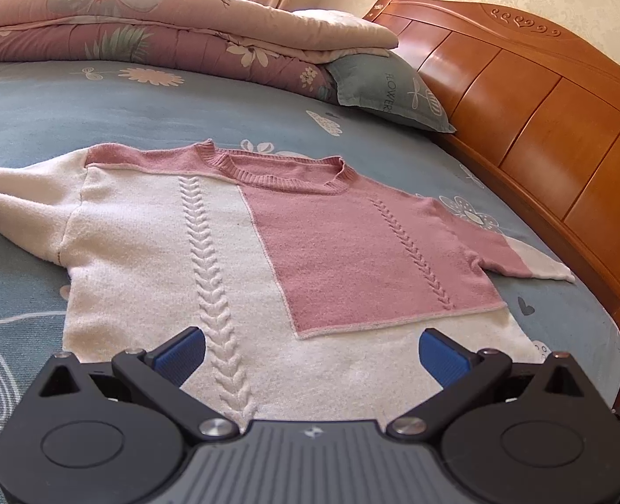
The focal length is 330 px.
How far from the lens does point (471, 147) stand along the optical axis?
3.032ft

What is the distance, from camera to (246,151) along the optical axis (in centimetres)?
40.7

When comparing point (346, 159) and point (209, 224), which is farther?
point (346, 159)

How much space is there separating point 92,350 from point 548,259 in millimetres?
759

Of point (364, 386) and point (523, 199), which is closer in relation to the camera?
point (364, 386)

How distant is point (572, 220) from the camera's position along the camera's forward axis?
652mm

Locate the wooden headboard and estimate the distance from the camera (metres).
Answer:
(536, 131), 0.734 metres

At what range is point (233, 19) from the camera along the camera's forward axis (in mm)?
674

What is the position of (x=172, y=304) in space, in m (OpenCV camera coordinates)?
(-0.088, 0.033, 0.197)

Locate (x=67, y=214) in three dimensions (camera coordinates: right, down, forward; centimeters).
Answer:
(-17.9, -2.7, 19.3)

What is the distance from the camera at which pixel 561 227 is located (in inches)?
26.28

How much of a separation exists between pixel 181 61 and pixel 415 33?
1.018m

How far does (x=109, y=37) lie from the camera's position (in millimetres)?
550

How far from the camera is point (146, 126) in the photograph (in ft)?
1.237

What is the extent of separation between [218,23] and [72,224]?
0.743 meters

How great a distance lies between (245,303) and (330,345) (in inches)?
2.55

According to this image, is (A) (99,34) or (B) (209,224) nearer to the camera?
(B) (209,224)

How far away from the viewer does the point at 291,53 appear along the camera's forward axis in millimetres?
811
